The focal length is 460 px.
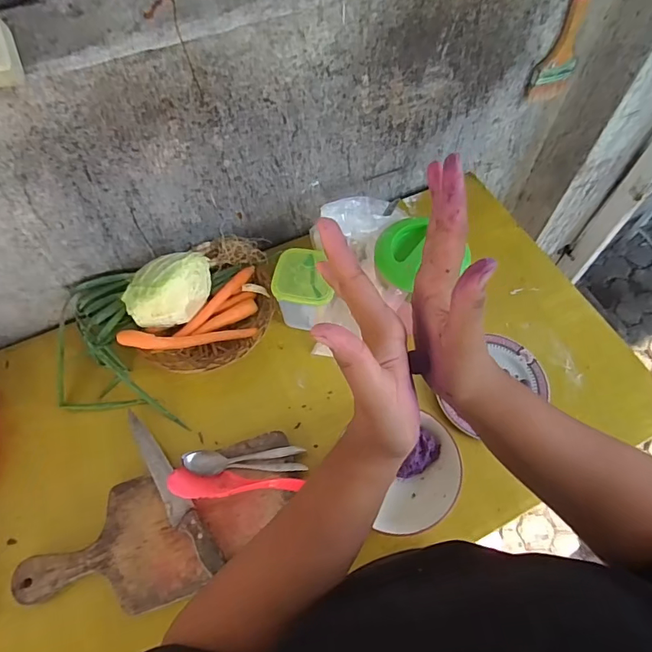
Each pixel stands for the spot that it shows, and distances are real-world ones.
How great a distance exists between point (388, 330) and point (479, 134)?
801mm

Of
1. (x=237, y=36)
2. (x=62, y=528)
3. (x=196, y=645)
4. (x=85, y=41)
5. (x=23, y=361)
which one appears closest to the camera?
(x=196, y=645)

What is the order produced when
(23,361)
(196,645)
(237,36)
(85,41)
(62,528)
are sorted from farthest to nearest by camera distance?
(23,361) → (62,528) → (237,36) → (85,41) → (196,645)

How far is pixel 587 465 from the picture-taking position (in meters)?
0.298

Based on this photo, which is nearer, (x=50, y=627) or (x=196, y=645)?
(x=196, y=645)

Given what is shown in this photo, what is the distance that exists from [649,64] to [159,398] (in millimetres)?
1003

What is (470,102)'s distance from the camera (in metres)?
0.841

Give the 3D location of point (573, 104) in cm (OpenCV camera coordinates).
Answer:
(51.7, -45.8, 94.6)

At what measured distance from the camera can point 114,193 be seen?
26.47 inches

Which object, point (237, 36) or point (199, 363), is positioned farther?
point (199, 363)

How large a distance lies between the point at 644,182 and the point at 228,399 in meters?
1.083

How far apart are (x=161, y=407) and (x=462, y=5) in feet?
2.424

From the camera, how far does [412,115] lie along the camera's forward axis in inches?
31.61

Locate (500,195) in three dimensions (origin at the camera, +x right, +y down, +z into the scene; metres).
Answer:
(0.443, -0.325, 1.148)

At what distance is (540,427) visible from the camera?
0.992 feet

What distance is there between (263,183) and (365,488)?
603mm

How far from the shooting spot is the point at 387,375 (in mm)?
262

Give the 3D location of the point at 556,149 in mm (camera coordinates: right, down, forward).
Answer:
(532, -402, 1041)

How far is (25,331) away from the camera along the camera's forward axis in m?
0.815

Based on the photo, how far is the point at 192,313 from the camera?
767 mm

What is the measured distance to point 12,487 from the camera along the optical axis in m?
0.677

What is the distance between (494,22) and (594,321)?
50.7 cm

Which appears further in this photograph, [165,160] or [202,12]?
[165,160]
